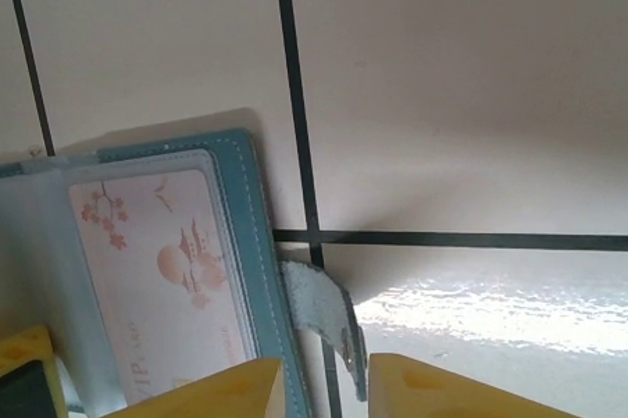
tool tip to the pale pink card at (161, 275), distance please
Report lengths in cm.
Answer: 10.5 cm
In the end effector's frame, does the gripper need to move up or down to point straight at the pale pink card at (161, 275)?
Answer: down
